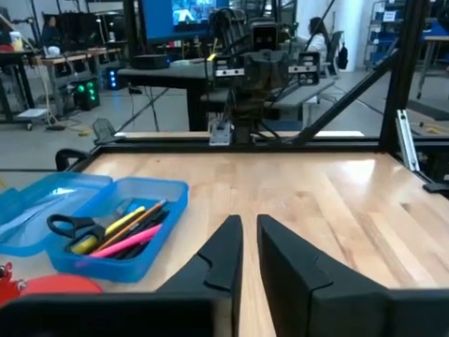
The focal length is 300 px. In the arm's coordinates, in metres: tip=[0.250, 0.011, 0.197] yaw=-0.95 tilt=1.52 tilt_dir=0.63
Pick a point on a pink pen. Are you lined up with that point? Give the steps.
Pink pen: pixel (126, 242)
Spot straight below the gripper: below the picture
Error right in the picture: about -0.146 m
Error up in the picture: about 0.267 m
Picture right, in the arm's axes = (cos(yaw), sin(yaw)) = (cos(-0.95), sin(-0.95)) = (0.582, -0.813)
Picture up, in the arm's axes = (-sin(yaw), cos(yaw)) = (0.813, 0.582)
Move = error right * picture right + error up * picture up = -0.146 * (0.582, -0.813) + 0.267 * (0.813, 0.582) = (0.132, 0.274) m
Goal = tip + move = (0.250, 0.011) + (0.132, 0.274) = (0.382, 0.285) m
Length of the move = sqrt(0.132^2 + 0.274^2) = 0.304 m
Lined up (within 0.02 m)? 0.304 >= 0.02, so no
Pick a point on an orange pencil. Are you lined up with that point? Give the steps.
Orange pencil: pixel (160, 204)
Spot straight below the gripper: below the picture
Error right in the picture: about -0.112 m
Error up in the picture: about 0.351 m
Picture right, in the arm's axes = (cos(yaw), sin(yaw)) = (cos(-0.95), sin(-0.95)) = (0.582, -0.813)
Picture up, in the arm's axes = (-sin(yaw), cos(yaw)) = (0.813, 0.582)
Move = error right * picture right + error up * picture up = -0.112 * (0.582, -0.813) + 0.351 * (0.813, 0.582) = (0.220, 0.295) m
Goal = tip + move = (0.250, 0.011) + (0.220, 0.295) = (0.470, 0.306) m
Length of the move = sqrt(0.220^2 + 0.295^2) = 0.368 m
Lined up (within 0.02 m)? 0.368 >= 0.02, so no
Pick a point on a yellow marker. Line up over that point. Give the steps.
Yellow marker: pixel (85, 244)
Spot straight below the gripper: below the picture
Error right in the picture: about -0.200 m
Error up in the picture: about 0.254 m
Picture right, in the arm's axes = (cos(yaw), sin(yaw)) = (cos(-0.95), sin(-0.95)) = (0.582, -0.813)
Picture up, in the arm's axes = (-sin(yaw), cos(yaw)) = (0.813, 0.582)
Move = error right * picture right + error up * picture up = -0.200 * (0.582, -0.813) + 0.254 * (0.813, 0.582) = (0.090, 0.310) m
Goal = tip + move = (0.250, 0.011) + (0.090, 0.310) = (0.340, 0.321) m
Length of the move = sqrt(0.090^2 + 0.310^2) = 0.323 m
Lined up already (within 0.02 m)? 0.323 >= 0.02, so no
